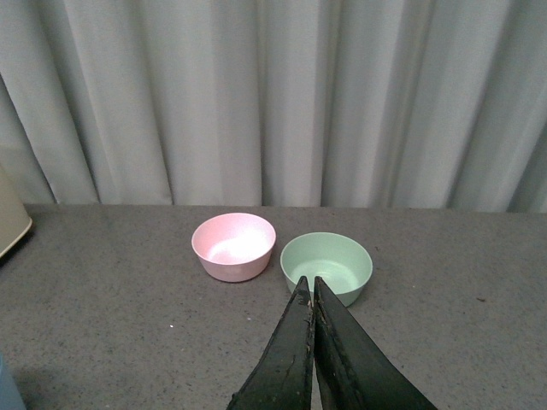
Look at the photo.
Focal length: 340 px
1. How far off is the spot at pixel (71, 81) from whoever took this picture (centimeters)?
53.8
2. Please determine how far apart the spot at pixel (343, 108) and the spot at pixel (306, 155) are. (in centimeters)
10.1
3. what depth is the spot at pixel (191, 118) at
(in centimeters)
56.2
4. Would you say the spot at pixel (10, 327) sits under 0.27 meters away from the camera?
no
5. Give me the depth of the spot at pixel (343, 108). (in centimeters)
57.8
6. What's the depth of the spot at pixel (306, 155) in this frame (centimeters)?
59.3
